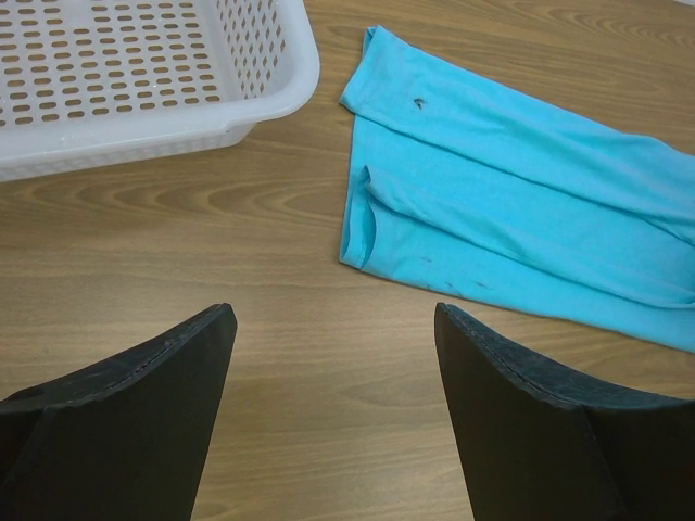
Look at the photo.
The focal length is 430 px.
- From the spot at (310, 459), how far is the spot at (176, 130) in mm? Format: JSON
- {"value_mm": 225}
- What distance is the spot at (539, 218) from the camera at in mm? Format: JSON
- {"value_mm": 391}
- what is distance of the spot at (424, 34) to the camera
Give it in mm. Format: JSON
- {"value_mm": 408}
